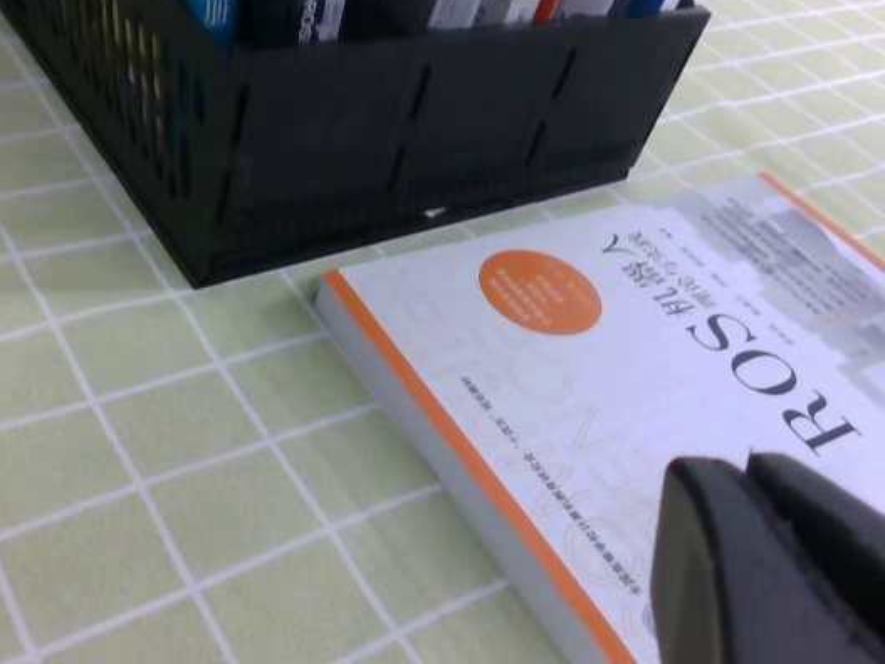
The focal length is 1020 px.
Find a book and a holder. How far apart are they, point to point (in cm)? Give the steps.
Book: pixel (561, 357), depth ~ 39.3 cm
Holder: pixel (264, 160), depth ~ 37.9 cm
Offset across the image ~ 13.5 cm
Depth offset = 39.3 - 37.9 = 1.4 cm
Total distance = sqrt(offset across the image**2 + depth offset**2) = sqrt(13.5**2 + 1.4**2) = 13.6 cm
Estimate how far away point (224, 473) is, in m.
0.34
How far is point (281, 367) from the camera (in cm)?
38.5
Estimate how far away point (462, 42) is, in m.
0.40
